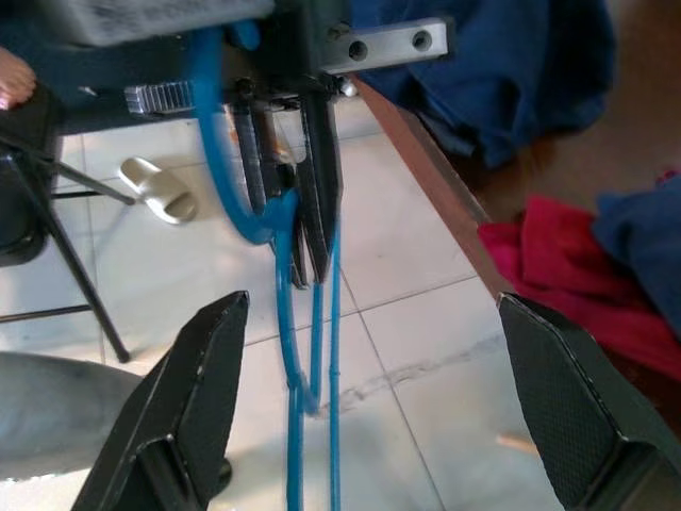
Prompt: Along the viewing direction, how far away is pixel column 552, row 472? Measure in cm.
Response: I'd estimate 8.4 centimeters.

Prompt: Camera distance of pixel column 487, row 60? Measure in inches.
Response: Roughly 11.1 inches from the viewpoint.

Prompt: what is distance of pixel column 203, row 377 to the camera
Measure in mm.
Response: That's 79 millimeters.

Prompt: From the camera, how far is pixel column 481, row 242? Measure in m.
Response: Close to 0.293 meters.

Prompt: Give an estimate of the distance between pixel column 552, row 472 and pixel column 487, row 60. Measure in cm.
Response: Roughly 26.5 centimeters.

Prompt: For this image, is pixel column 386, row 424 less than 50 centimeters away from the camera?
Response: No

